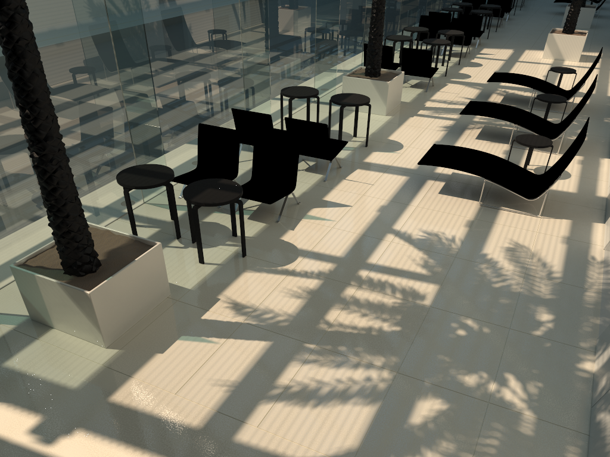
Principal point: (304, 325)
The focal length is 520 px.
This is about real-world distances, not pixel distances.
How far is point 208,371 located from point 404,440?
1.84 metres

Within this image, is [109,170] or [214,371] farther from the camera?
[109,170]

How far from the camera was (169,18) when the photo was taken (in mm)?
6820

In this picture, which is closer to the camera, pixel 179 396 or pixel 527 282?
pixel 179 396

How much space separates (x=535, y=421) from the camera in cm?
432

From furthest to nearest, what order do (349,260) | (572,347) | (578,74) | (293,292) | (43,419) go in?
(578,74), (349,260), (293,292), (572,347), (43,419)

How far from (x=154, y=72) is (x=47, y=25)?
5.53 feet

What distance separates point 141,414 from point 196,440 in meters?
0.57

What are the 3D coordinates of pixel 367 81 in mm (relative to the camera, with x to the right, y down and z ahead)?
(1263, -4906, 10438)

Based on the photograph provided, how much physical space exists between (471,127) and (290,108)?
3693 millimetres

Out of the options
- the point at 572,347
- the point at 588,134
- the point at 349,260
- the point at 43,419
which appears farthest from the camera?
the point at 588,134

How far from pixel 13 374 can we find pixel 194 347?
161 centimetres

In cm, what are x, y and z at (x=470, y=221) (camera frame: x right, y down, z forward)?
(225, -141, 708)

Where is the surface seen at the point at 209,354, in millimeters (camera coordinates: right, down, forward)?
(-905, 278, 4914)

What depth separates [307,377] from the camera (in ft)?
15.4

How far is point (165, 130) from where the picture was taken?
737 cm

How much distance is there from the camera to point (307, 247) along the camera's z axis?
6.49 meters

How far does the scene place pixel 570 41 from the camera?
574 inches

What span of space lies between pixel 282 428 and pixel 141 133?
4554 millimetres

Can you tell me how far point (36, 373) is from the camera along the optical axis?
468 cm

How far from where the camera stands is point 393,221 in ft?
23.2

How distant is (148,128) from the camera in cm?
659

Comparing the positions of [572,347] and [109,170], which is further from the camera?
[109,170]
